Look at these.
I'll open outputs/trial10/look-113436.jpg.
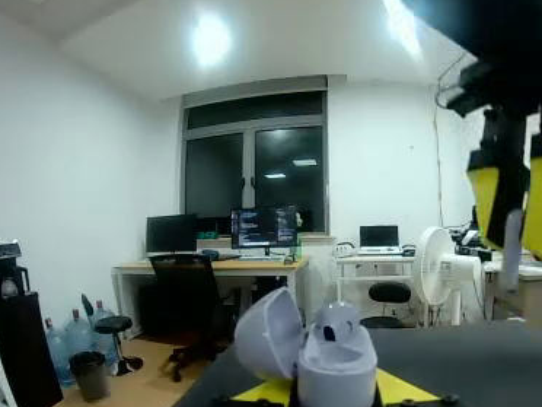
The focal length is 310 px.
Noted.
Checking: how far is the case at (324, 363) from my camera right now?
0.08 meters
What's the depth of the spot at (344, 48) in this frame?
2.37 meters
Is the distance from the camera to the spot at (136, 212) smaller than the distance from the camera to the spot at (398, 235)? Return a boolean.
False
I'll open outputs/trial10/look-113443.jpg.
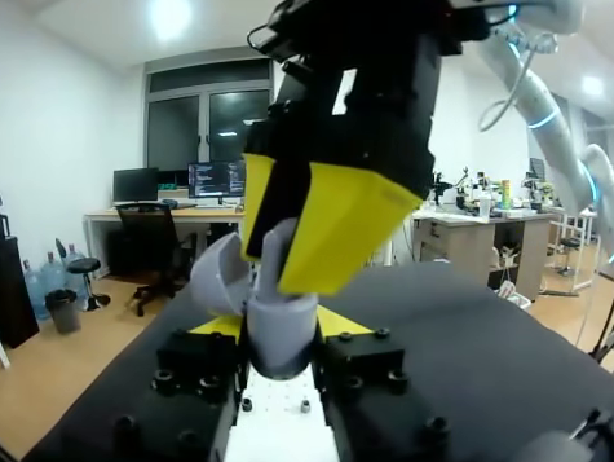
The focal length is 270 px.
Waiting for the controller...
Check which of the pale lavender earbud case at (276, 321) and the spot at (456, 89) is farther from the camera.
The spot at (456, 89)
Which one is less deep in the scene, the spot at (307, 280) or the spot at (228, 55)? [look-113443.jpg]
The spot at (307, 280)
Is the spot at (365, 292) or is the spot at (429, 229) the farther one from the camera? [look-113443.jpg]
The spot at (429, 229)
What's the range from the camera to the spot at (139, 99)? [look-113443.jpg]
2.58 meters
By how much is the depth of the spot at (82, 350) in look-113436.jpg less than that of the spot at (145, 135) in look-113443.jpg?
1.06 meters
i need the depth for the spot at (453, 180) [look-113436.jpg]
2.51 meters
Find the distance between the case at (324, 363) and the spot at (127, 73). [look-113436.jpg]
3.13 meters
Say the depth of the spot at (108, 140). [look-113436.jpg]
2.54 meters
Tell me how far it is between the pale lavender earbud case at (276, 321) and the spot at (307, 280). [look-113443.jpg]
0.02 meters
